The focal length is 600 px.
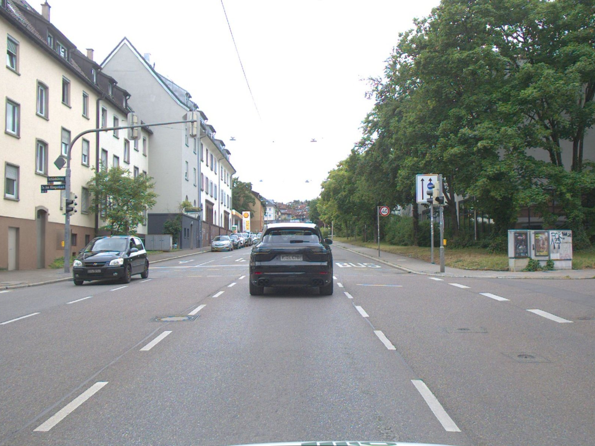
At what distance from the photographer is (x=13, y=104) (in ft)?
94.8

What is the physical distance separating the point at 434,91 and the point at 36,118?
797 inches

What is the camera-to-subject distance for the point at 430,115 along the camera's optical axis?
2949 cm

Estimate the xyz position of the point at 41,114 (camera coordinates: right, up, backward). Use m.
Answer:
(-13.57, 5.50, -32.24)

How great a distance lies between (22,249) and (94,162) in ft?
54.0

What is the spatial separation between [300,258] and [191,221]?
46.6 meters

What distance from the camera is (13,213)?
2870 centimetres

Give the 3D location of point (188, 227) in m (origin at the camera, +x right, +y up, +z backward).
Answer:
(-10.18, -0.38, -56.54)

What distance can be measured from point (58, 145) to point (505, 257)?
24.6m

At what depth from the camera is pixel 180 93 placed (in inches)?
2220

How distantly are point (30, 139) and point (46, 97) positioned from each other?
3304mm

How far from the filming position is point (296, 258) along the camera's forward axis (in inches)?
521

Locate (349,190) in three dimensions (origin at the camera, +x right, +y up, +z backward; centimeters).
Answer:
(510, 311, -5910)

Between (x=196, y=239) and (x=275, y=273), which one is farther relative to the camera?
(x=196, y=239)

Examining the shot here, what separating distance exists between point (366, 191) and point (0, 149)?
2455 centimetres

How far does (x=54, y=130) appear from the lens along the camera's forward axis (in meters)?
33.6

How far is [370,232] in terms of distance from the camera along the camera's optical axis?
7198 centimetres

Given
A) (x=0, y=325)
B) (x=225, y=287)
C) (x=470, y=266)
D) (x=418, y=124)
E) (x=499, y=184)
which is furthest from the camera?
(x=418, y=124)

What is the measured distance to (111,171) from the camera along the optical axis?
38536 millimetres

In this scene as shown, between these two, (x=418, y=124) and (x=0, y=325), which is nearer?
(x=0, y=325)

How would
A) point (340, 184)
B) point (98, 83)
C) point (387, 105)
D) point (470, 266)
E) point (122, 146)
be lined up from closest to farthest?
point (470, 266), point (387, 105), point (98, 83), point (122, 146), point (340, 184)

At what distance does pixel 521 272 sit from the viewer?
2118 cm
